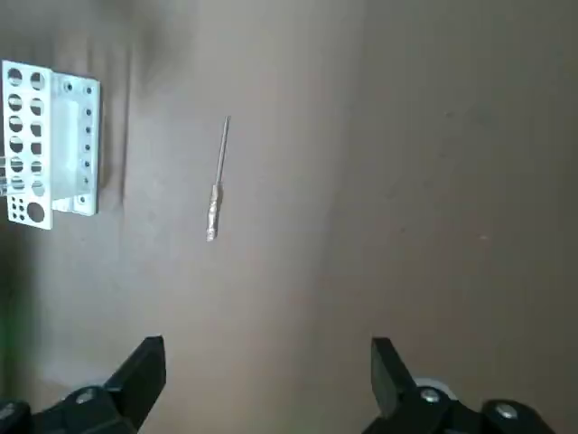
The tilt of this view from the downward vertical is 16 degrees.
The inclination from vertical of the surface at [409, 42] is 90 degrees.
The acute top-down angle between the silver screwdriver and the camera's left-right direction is 80 degrees.
